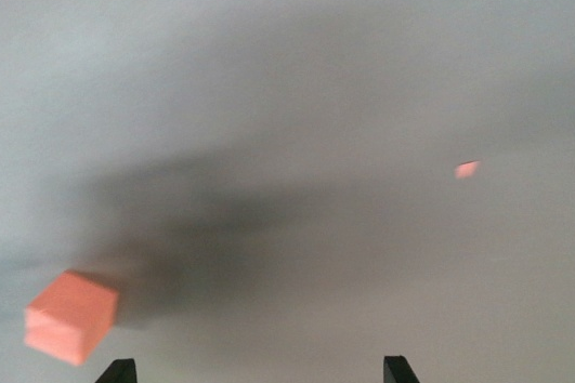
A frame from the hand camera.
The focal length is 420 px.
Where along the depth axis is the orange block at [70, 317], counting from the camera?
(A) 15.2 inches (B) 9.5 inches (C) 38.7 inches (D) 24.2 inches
(A) 15.2 inches
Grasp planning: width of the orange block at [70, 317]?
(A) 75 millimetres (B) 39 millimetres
(A) 75 millimetres
